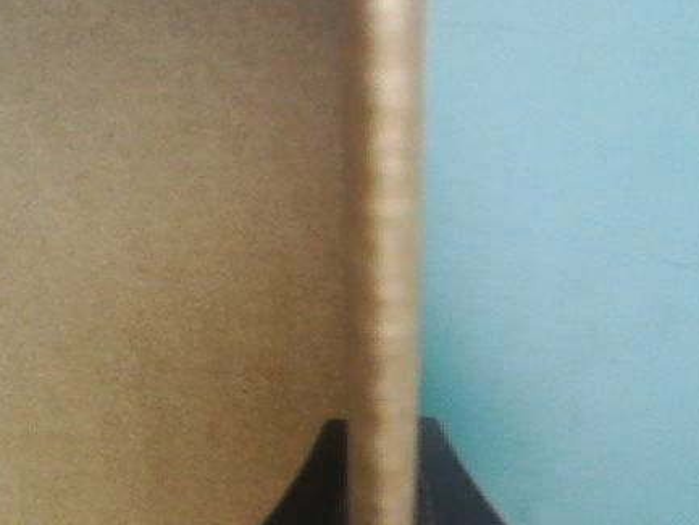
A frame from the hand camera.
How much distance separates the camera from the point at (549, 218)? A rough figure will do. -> about 0.21 metres
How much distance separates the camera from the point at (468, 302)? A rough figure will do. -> about 0.22 metres
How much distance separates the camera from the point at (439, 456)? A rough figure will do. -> about 0.10 metres
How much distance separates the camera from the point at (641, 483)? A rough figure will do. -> about 0.22 metres
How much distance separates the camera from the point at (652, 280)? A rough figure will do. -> about 0.21 metres
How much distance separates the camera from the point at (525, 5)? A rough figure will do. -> about 0.21 metres
